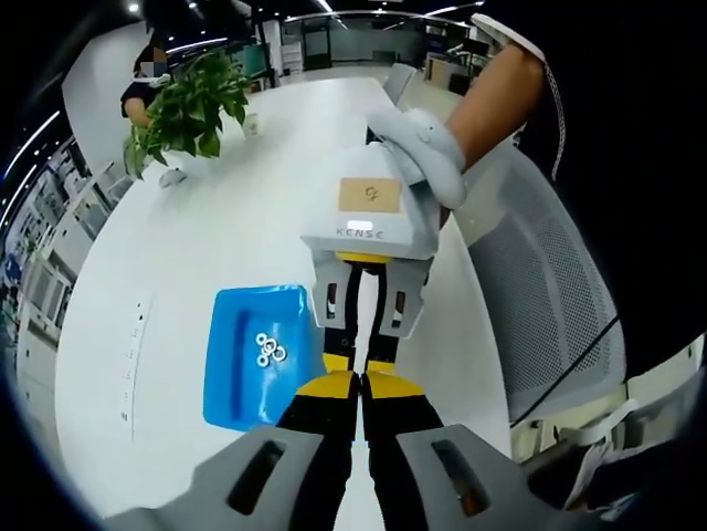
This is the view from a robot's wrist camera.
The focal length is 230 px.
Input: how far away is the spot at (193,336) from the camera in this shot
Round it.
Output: 28cm.
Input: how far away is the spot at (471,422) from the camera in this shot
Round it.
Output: 21cm.
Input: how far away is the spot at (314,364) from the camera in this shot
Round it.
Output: 26cm.
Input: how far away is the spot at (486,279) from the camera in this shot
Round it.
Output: 38cm.
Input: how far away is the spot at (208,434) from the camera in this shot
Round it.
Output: 20cm.
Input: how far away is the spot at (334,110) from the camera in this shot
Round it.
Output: 76cm.
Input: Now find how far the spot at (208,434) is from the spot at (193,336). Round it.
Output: 15cm.
